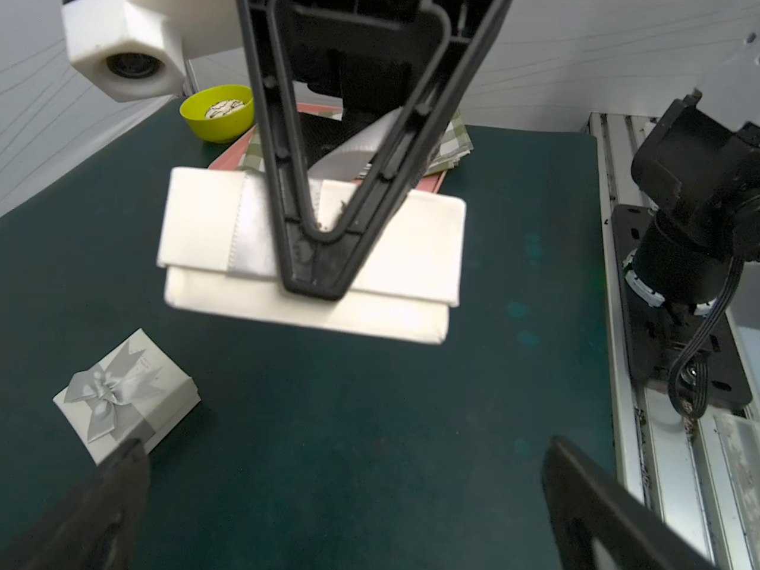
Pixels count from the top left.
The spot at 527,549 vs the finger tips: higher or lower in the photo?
In the photo, the spot at 527,549 appears lower than the finger tips.
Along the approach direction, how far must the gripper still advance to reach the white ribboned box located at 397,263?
2.1 centimeters forward.
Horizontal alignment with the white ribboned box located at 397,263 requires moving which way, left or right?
The white ribboned box located at 397,263? right.
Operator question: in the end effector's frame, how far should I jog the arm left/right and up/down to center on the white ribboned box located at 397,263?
You'd move 1.2 centimeters right and 4.0 centimeters up.
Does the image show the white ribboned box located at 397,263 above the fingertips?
Yes.
